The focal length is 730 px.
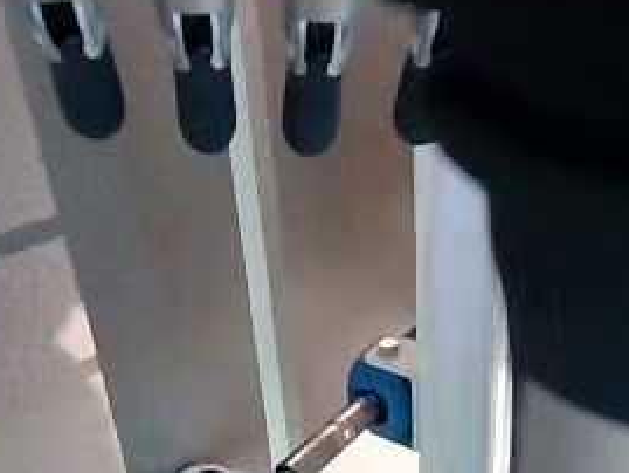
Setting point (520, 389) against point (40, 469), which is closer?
point (520, 389)

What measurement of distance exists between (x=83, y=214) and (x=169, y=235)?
0.397 feet

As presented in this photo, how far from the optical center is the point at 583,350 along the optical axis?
2.83 inches

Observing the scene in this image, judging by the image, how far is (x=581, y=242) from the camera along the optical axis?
6.7cm

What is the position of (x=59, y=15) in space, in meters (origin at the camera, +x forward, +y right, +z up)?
(0.134, -0.044, 0.037)

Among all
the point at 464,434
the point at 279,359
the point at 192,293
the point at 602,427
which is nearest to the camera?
the point at 602,427

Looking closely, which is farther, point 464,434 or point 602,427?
point 464,434

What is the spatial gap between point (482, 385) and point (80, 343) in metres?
0.519

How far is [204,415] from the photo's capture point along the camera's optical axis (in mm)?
947

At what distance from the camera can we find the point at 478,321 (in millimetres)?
365

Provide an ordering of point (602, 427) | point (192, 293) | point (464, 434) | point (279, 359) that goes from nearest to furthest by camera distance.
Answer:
point (602, 427), point (464, 434), point (279, 359), point (192, 293)

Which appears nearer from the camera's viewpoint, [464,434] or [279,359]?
[464,434]

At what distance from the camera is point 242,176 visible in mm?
640

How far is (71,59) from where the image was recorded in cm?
14.6

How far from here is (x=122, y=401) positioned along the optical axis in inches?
32.51

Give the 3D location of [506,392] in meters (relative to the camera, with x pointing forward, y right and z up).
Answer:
(0.352, 0.093, -0.075)

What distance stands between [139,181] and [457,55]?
2.490 feet

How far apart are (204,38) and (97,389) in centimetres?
69.5

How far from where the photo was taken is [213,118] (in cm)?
18.8

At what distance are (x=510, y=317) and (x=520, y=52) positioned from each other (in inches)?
1.09

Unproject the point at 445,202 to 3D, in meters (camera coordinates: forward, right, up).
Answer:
(0.371, 0.063, 0.015)

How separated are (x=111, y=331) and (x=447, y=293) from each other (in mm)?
516

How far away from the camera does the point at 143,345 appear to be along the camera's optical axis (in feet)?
2.760
